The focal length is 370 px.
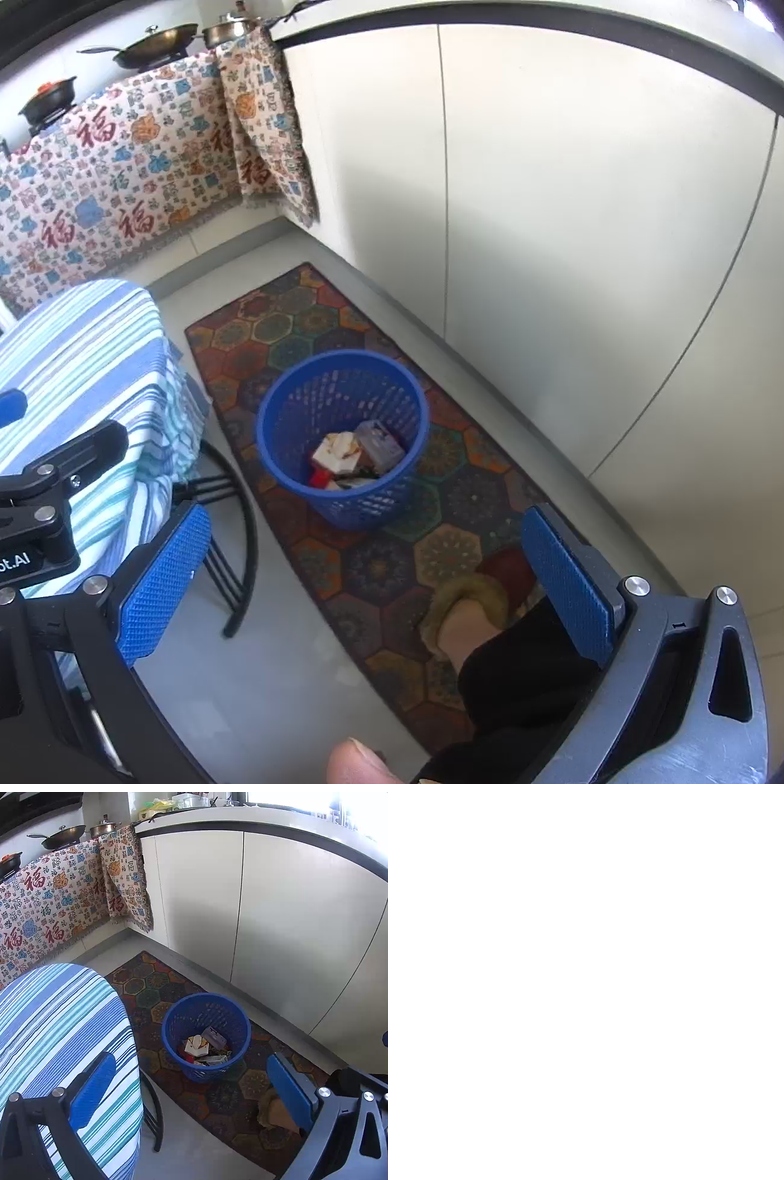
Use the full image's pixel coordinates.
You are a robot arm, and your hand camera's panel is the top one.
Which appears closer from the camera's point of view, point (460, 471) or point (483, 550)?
point (483, 550)

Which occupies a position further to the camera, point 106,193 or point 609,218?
point 106,193

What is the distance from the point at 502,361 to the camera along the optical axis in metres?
0.630

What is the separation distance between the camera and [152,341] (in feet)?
1.143

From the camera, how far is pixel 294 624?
1.871 ft

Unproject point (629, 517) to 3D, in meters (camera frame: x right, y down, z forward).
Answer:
(0.407, 0.208, 0.508)

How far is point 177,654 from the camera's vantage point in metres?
0.513

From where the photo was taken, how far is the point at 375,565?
62.4 centimetres

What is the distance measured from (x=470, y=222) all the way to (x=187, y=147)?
926 millimetres

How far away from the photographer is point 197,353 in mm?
962

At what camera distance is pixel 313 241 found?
1259 millimetres

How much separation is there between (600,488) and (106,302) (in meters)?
0.846

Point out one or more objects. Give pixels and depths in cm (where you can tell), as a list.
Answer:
- blue striped cloth (66,369): 33.7 cm
- rug (343,561): 63.0 cm
- blue mesh trash basket (283,399)

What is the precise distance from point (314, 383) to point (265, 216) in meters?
0.901

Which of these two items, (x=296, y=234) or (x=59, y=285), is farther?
(x=296, y=234)

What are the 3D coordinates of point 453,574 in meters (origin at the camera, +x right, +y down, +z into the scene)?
(0.117, 0.326, 0.607)

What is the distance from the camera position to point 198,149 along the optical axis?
0.841m

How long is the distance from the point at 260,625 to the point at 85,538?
1.575ft
